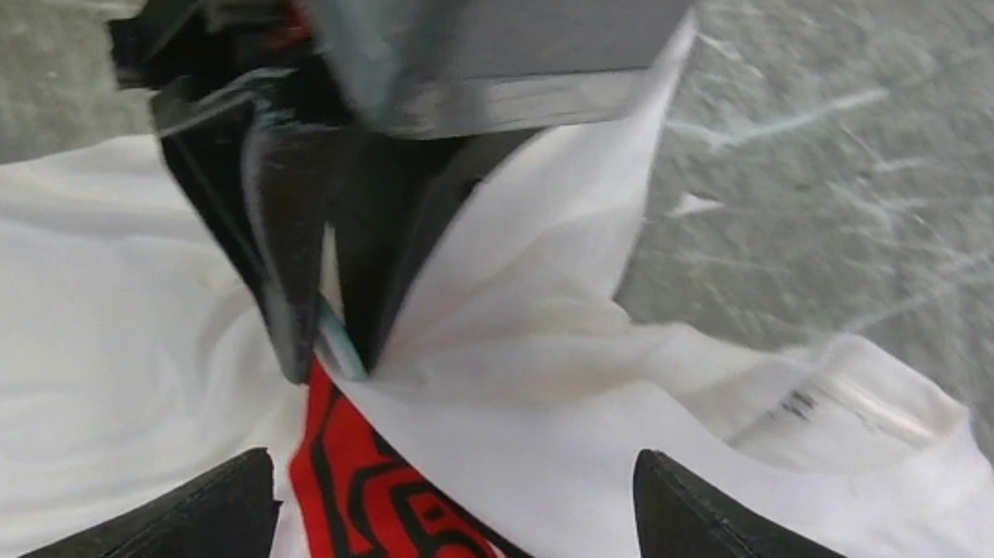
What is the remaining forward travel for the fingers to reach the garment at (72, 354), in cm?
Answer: 13.8 cm.
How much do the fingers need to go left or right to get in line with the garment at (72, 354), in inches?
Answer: Left 7.2 in.
